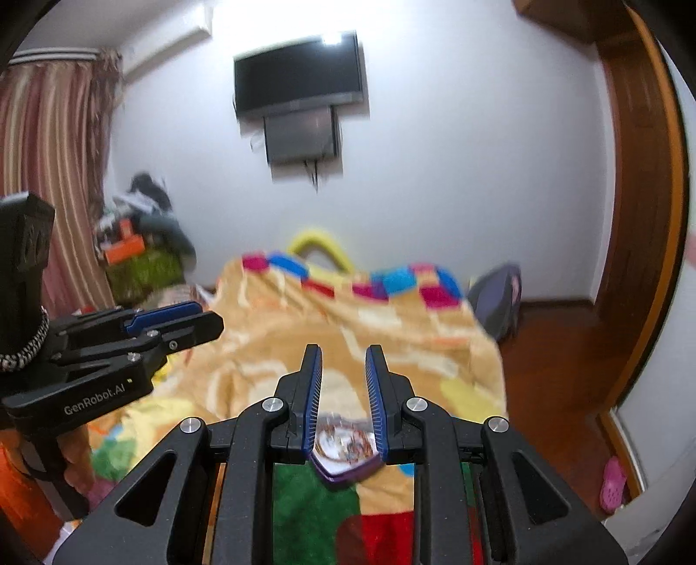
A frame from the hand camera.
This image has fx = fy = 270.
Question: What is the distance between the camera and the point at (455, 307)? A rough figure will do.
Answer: The distance between the lens and the point at (455, 307) is 70 cm.

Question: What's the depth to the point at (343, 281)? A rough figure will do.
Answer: The distance from the camera to the point at (343, 281) is 91 cm.

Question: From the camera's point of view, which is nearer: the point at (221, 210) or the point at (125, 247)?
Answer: Out of the point at (221, 210) and the point at (125, 247), closest to the camera is the point at (125, 247).

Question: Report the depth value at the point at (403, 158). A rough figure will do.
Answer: The range from the camera to the point at (403, 158) is 129 cm.

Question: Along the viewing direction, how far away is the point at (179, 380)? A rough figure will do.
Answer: Relative to the camera, the point at (179, 380) sits at a depth of 44 cm.

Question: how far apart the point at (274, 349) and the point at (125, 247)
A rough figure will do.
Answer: Measured point to point, the point at (274, 349) and the point at (125, 247) are 143 cm apart.

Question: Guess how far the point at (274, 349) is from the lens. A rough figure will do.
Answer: The point at (274, 349) sits 47 cm from the camera.

